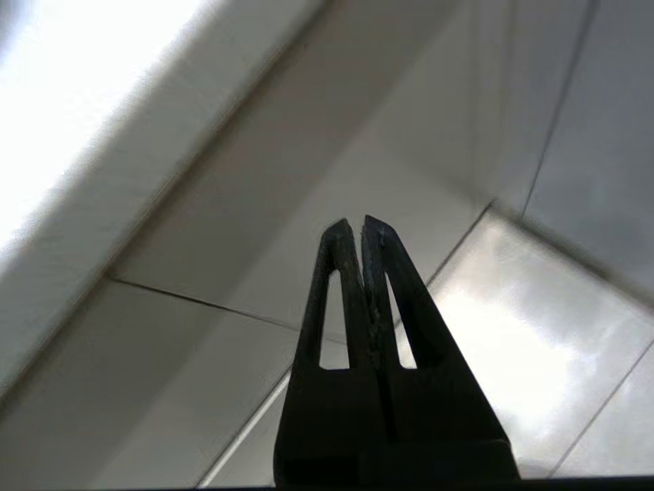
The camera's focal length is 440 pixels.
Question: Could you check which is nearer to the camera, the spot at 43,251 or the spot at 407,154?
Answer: The spot at 43,251.

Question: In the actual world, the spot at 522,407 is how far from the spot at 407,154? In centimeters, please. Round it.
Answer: 63 centimeters.

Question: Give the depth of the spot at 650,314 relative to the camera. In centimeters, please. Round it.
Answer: 78 centimeters.

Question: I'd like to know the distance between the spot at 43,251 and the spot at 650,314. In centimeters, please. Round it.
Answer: 92 centimeters.

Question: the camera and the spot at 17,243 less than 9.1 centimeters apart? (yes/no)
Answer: No.

